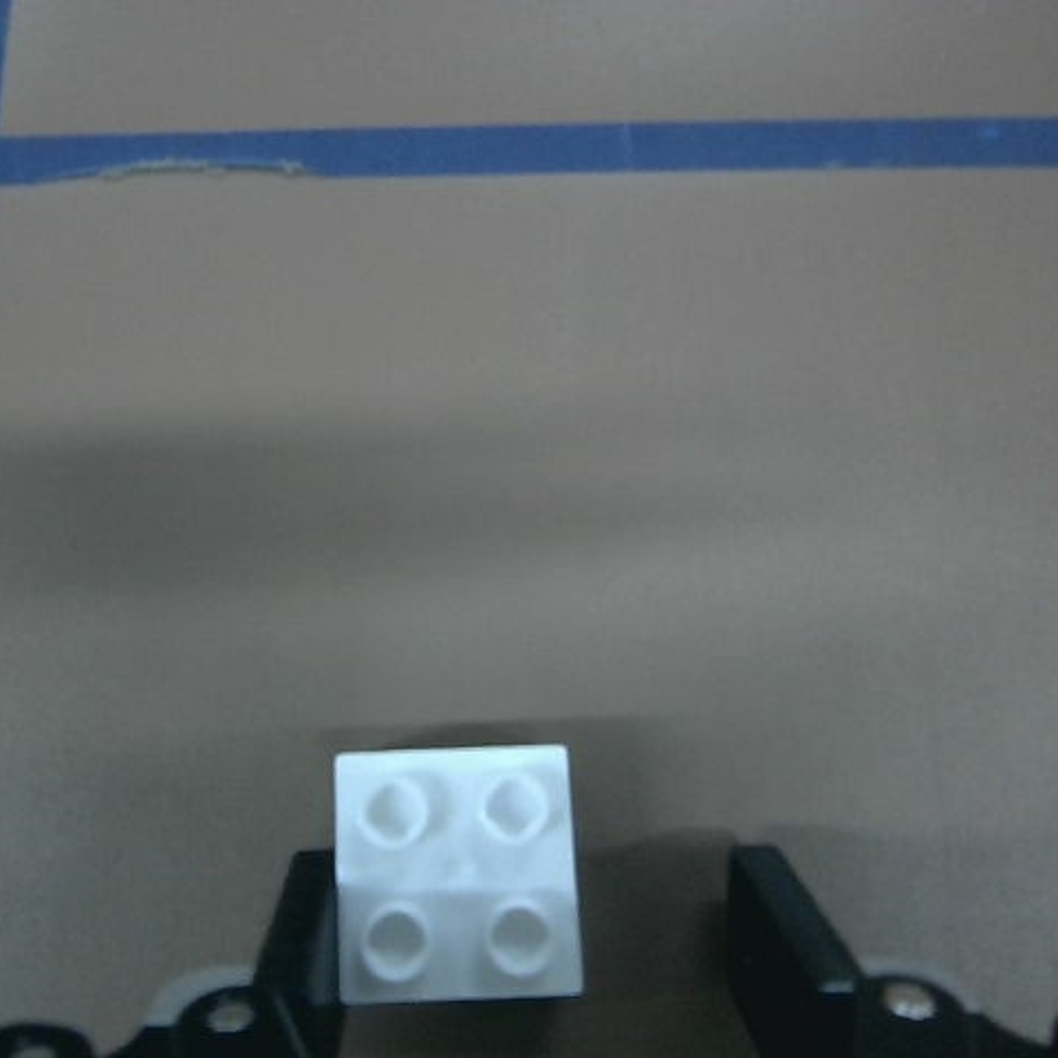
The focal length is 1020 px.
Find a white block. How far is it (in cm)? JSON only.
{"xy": [455, 838], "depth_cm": 13.9}
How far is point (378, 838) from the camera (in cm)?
13.7
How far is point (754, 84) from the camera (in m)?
0.186
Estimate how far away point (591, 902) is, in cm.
15.4
